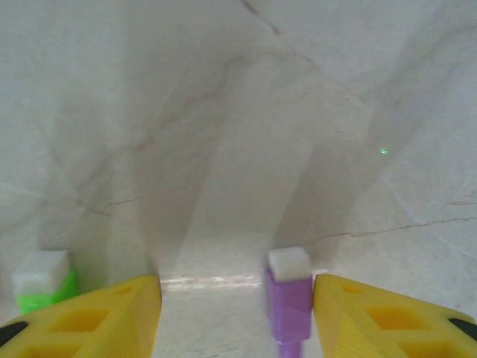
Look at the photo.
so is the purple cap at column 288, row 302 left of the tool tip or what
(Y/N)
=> N
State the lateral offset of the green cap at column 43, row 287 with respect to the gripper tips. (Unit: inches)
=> Just about 2.1 in to the left.
